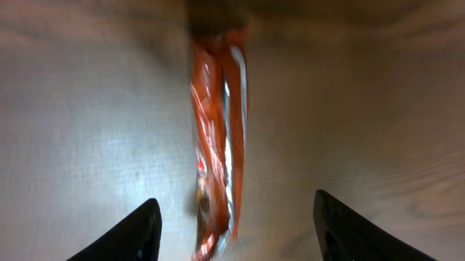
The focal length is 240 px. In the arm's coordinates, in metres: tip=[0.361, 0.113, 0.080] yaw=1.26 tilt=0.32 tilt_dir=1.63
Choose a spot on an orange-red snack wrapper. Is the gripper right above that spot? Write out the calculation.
Orange-red snack wrapper: at (227, 62)
Where the gripper would land: (195, 140)
Gap right in the image ≈ 0.021 m
Gap up in the image ≈ 0.057 m
Image right, in the arm's axes = (cos(yaw), sin(yaw)) = (cos(1.26), sin(1.26)) = (0.306, 0.952)
Image up, in the arm's axes = (-sin(yaw), cos(yaw)) = (-0.952, 0.306)
Move = gap right × image right + gap up × image up = 0.021 × (0.306, 0.952) + 0.057 × (-0.952, 0.306) = (-0.048, 0.037) m
Target = tip + move = (0.361, 0.113) + (-0.048, 0.037) = (0.313, 0.150) m
Length of the move = √((-0.048)² + 0.037²) = 0.061 m
Lined up (within 0.02 m)? 0.061 ≥ 0.02, so no
